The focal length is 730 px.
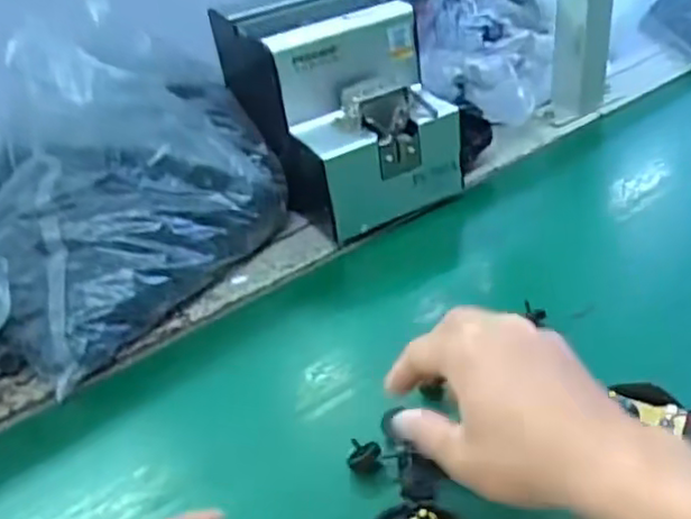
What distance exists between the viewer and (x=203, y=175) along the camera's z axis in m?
0.556

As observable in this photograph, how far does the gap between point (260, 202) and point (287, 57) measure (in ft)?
0.358

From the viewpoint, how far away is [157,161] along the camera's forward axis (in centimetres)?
53.9

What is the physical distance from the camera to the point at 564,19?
0.671 m

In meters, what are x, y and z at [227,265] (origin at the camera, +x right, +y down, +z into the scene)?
(-0.088, 0.005, 0.570)

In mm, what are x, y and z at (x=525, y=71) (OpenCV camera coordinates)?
(195, -203, 783)

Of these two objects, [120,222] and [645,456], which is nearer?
[645,456]

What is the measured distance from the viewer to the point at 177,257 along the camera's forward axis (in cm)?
53.2

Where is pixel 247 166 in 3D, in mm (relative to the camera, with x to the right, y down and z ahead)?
(-74, -70, 577)

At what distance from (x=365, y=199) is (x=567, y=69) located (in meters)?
0.271

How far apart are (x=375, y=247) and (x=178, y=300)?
0.162 meters

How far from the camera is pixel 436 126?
0.575 m

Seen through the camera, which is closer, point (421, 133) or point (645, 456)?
point (645, 456)

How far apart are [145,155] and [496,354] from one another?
0.326m

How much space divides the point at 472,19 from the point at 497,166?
0.631 ft

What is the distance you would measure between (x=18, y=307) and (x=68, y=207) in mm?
78

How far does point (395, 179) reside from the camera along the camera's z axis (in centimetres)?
57.9

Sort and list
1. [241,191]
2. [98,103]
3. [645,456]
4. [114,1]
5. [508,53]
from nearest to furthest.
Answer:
[645,456]
[98,103]
[241,191]
[508,53]
[114,1]

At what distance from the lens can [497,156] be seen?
670 millimetres

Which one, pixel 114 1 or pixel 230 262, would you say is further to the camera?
pixel 114 1

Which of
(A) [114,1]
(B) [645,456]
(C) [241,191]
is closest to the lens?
(B) [645,456]

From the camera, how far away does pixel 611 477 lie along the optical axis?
0.265 metres

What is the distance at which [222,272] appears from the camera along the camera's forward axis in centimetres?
56.9
